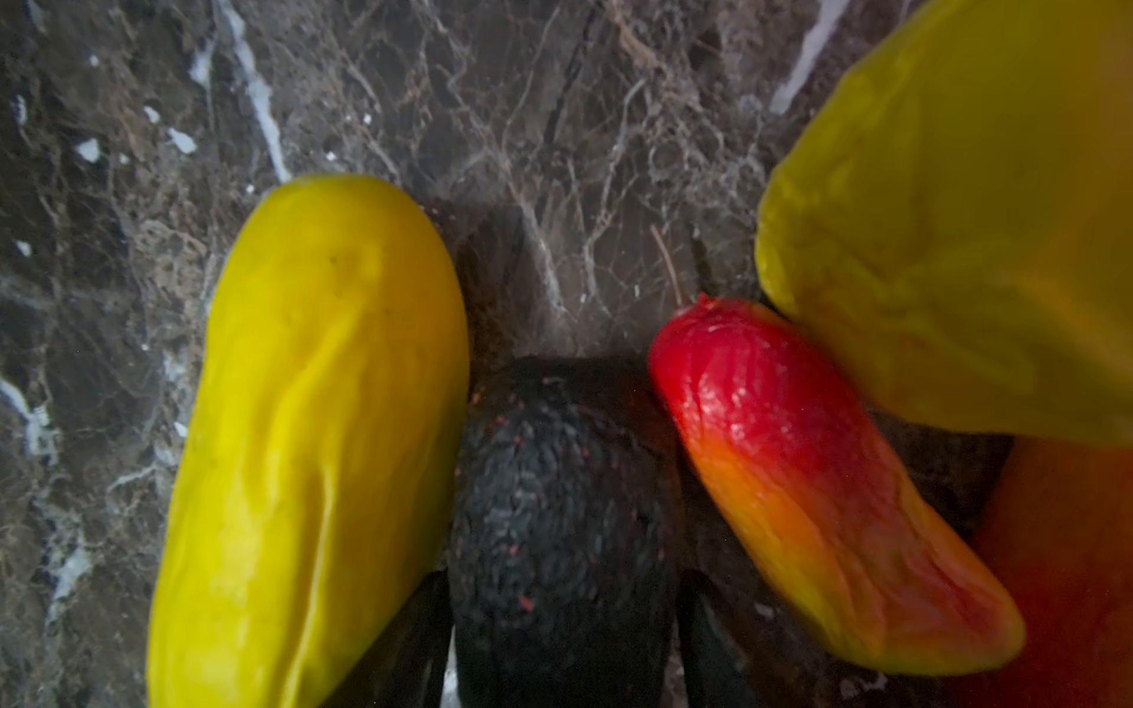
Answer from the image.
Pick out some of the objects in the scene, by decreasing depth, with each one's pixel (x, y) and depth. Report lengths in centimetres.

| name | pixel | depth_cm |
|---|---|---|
| orange-red fruit | [828, 513] | 7.1 |
| yellow elongated fruit | [313, 492] | 6.8 |

